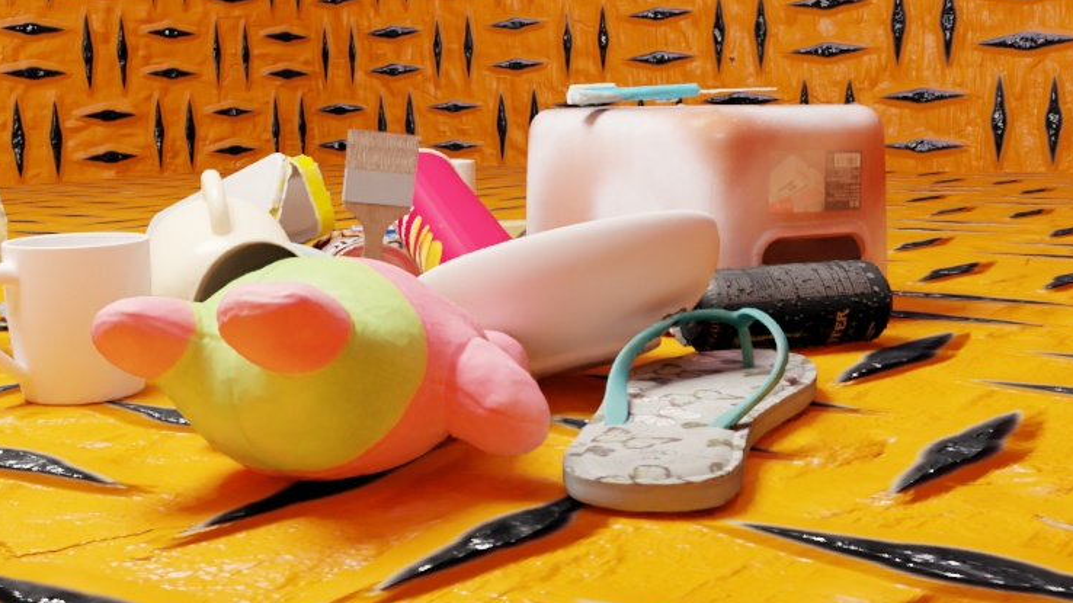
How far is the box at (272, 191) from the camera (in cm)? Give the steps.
Endpoints: (225, 195), (330, 195)
Physical span ≈ 7.9 cm
Span in the image = 330 − 225 = 105 px
Focal length ≈ 1330 px
Depth = focal length × physical span / span in the image = 1330 × 7.9 / 105 = 100.1 cm
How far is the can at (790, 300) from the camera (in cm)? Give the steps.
Endpoints: (679, 327), (891, 316)
Physical span ≈ 13.3 cm
Span in the image = √((891 − 679)² + (327 − 316)²) = 212 px
Depth = focal length × physical span / span in the image = 1330 × 13.3 / 212 = 83.4 cm
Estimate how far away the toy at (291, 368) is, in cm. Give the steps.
Endpoints: (93, 322), (547, 428)
Physical span ≈ 20.8 cm
Span in the image = √((547 − 93)² + (428 − 322)²) = 466 px
Depth = focal length × physical span / span in the image = 1330 × 20.8 / 466 = 59.4 cm
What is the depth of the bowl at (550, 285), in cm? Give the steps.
Endpoints: (432, 289), (717, 224)
Physical span ≈ 16.3 cm
Span in the image = √((717 − 432)² + (289 − 224)²) = 292 px
Depth = focal length × physical span / span in the image = 1330 × 16.3 / 292 = 74.2 cm
